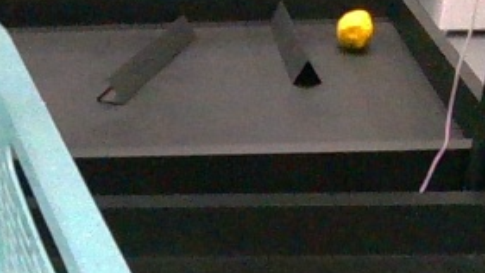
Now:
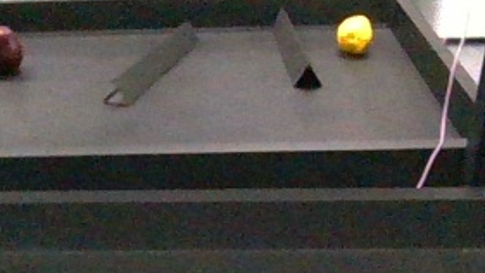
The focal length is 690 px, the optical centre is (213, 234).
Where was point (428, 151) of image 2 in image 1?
[433, 152]
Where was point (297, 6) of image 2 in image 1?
out of view
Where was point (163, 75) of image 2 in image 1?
[158, 71]
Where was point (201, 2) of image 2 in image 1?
out of view
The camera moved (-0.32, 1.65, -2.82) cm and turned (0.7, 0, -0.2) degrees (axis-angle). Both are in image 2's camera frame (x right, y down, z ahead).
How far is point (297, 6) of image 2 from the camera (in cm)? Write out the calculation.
Match in image 1: out of view, so can't triangulate
Depth ≈ 149.3 cm
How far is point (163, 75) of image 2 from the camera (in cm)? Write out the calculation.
Match in image 1: (158, 71)
Lens distortion: small
With the camera's turn undone = (158, 71) rotated by (-0.7, 0, 0.2) degrees = (159, 80)
Shift in y = 80 − 75 = 5 px, too small to triangulate
Depth ≈ 128.4 cm
